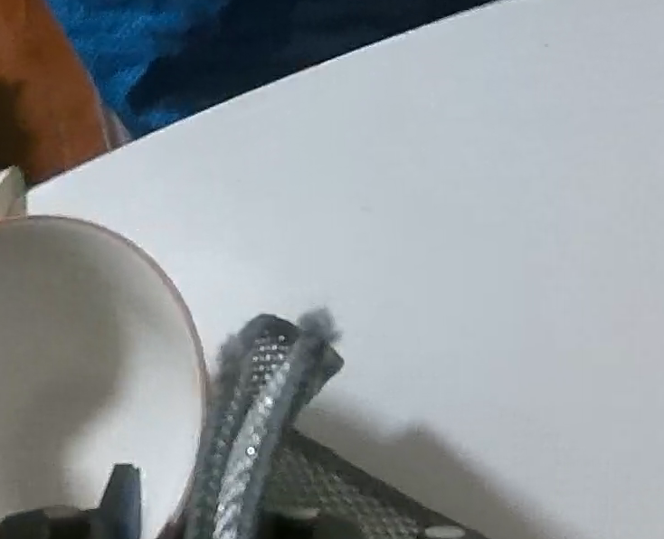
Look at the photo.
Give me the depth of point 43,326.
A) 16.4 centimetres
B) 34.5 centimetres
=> A
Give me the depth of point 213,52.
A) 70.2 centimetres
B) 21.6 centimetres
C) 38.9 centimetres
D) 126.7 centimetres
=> C
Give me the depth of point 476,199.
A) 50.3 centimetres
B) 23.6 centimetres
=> B
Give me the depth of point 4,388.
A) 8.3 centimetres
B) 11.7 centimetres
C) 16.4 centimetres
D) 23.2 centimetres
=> C
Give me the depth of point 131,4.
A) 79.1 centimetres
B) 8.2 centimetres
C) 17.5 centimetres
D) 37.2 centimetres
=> D
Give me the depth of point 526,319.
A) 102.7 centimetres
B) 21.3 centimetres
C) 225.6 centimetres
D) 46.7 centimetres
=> B
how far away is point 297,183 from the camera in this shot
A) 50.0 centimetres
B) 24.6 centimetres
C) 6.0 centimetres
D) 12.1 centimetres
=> B
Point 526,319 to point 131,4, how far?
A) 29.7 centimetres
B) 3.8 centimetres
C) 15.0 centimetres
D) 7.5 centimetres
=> A
